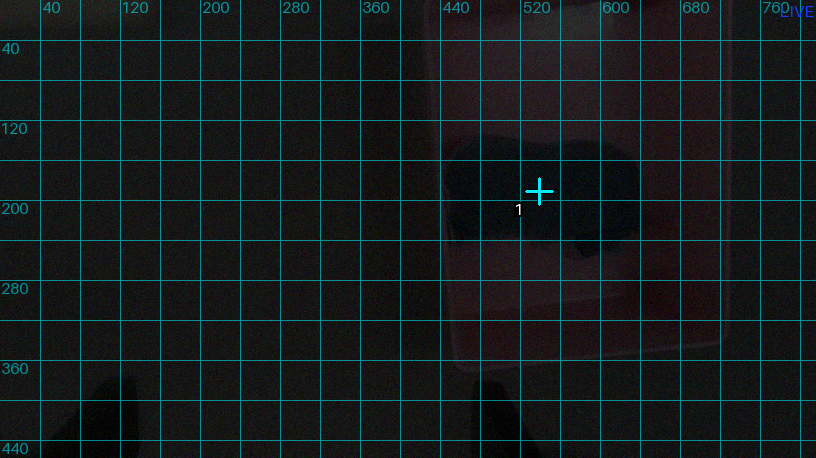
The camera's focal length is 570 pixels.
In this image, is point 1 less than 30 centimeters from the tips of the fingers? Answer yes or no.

No

